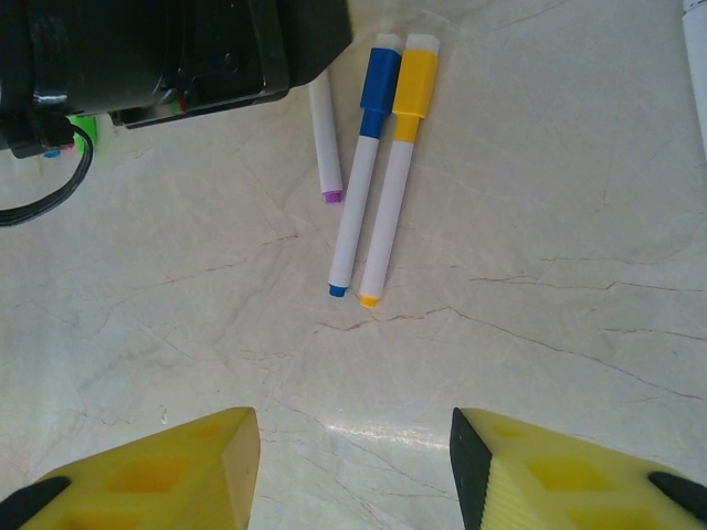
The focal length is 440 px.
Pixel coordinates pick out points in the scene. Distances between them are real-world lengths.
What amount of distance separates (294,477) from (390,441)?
6.5 cm

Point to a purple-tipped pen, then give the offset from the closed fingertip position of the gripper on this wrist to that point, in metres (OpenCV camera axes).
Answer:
[325, 138], offset (-0.012, -0.093, 0.104)

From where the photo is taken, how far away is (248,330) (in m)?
0.238

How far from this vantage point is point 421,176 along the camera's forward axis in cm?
18.5

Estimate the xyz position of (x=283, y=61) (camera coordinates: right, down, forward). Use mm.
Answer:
(-17, -54, 114)

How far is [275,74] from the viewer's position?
112 mm

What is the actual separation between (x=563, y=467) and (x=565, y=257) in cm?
10.9

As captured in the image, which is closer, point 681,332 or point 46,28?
point 46,28

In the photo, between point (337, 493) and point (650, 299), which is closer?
point (650, 299)

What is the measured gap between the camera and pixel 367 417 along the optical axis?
208 millimetres

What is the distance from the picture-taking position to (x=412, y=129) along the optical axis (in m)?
0.177

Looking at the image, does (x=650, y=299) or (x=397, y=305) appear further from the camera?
(x=397, y=305)

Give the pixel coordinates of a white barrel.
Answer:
(696,50)

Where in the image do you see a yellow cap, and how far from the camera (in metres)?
(415, 77), 0.171 metres

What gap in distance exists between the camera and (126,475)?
67 millimetres

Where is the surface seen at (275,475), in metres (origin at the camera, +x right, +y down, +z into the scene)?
(-0.040, 0.116, 0.239)

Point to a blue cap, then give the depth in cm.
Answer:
[381, 75], 17.6 cm

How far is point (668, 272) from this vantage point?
147 mm

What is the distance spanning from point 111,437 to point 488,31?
343 millimetres

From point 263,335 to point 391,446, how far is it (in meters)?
0.087

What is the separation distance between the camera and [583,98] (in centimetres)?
15.4
